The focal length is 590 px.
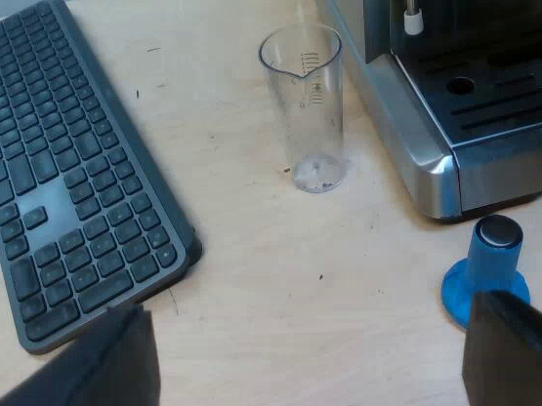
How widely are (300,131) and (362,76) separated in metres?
0.096

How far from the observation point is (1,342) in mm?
403

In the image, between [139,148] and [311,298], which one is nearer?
[311,298]

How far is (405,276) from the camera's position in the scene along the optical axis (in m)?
0.382

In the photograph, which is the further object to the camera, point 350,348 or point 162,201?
point 162,201

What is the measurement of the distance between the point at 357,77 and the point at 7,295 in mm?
307

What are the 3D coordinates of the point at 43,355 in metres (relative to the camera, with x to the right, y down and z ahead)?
(-0.147, 0.099, 0.391)

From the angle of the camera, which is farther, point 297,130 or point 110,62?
point 110,62

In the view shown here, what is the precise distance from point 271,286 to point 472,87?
19.7 cm

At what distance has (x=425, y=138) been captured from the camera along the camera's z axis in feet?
1.263

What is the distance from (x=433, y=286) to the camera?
373 mm

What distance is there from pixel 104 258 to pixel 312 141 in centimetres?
16.4

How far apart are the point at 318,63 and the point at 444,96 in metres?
0.090

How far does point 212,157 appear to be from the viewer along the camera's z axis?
48.8 centimetres

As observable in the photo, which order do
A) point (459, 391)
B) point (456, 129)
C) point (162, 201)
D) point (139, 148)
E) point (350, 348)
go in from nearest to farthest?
point (459, 391) < point (350, 348) < point (456, 129) < point (162, 201) < point (139, 148)

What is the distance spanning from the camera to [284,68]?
39.9 cm

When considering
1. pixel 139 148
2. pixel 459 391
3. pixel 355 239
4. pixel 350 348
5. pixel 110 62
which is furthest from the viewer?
pixel 110 62

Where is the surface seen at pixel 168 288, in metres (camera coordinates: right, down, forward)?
(-0.070, 0.058, 0.407)

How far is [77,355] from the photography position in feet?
0.308

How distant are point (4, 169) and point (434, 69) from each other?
1.156 ft

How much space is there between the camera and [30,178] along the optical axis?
0.488 meters

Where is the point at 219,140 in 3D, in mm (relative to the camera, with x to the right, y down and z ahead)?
(-44, -53, 501)

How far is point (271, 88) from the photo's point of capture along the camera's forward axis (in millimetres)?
378
